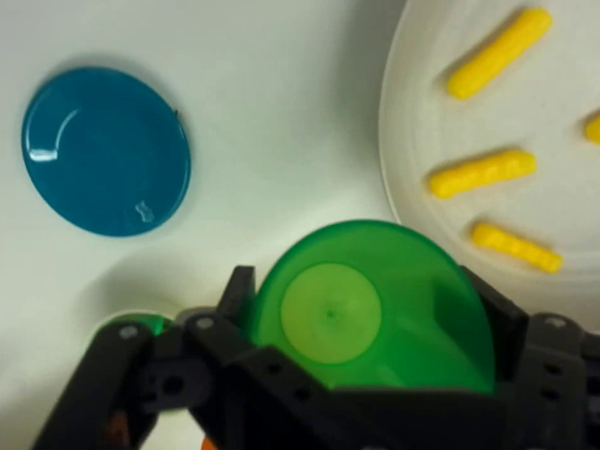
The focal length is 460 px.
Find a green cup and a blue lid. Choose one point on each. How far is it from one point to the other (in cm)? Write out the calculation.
Green cup: at (330, 313), depth: about 15.7 cm
Blue lid: at (105, 150), depth: about 26.3 cm
Offset in the image plane: about 13.4 cm
Depth offset = 26.3 - 15.7 = 10.6 cm
Straight-line distance = sqrt(offset in the image plane^2 + depth offset^2) = sqrt(13.4^2 + 10.6^2) = 17.1 cm
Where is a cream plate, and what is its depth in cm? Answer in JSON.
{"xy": [593, 194], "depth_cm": 25.4}
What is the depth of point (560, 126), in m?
0.24
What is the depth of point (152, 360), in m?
0.11
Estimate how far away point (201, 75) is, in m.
0.25
